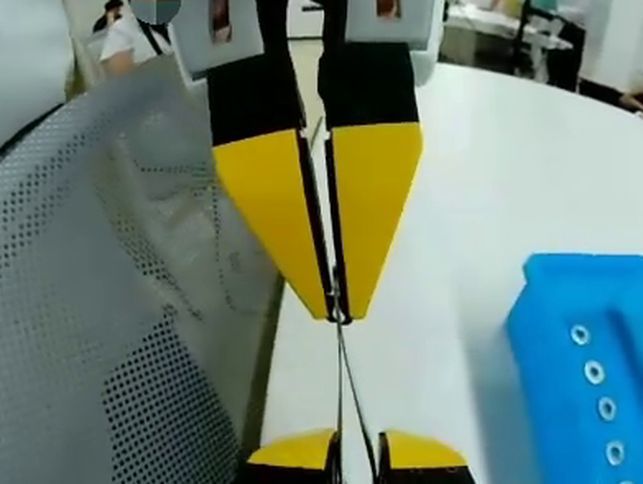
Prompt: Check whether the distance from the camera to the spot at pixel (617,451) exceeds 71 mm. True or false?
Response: true

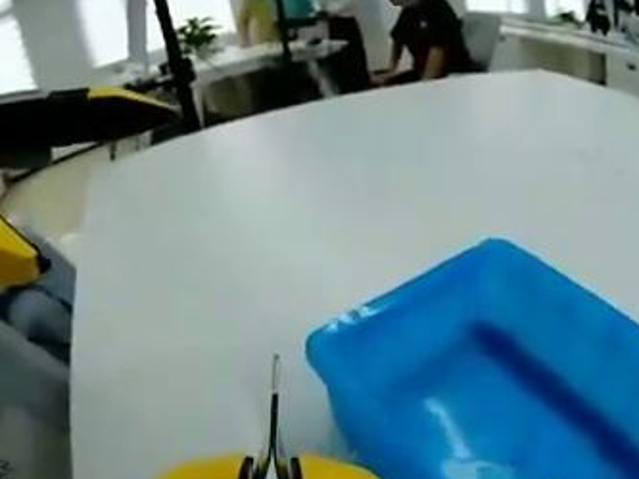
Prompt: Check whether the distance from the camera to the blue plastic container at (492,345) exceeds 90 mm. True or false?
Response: true

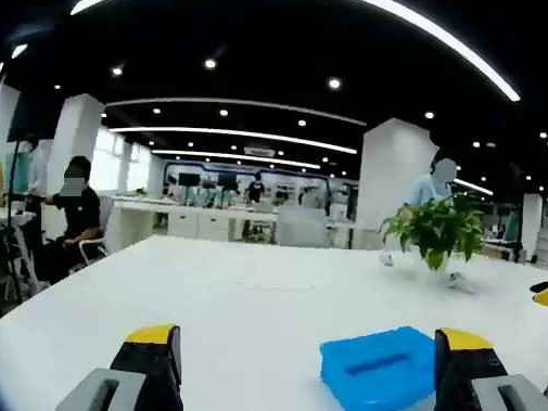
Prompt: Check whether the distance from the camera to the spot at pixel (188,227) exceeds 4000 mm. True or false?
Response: false

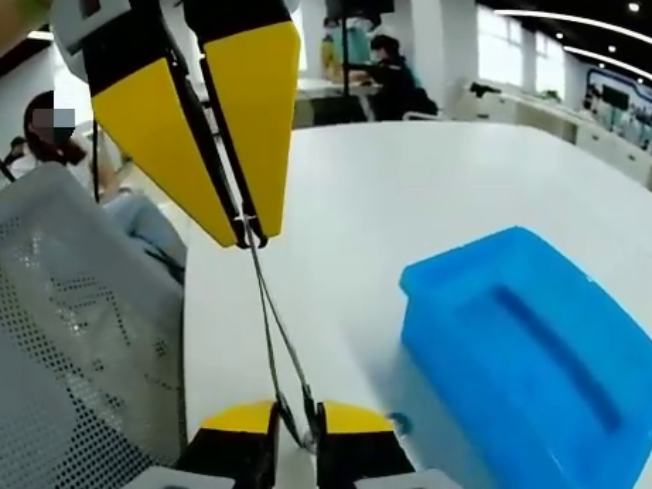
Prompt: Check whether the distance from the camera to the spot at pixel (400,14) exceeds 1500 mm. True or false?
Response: true

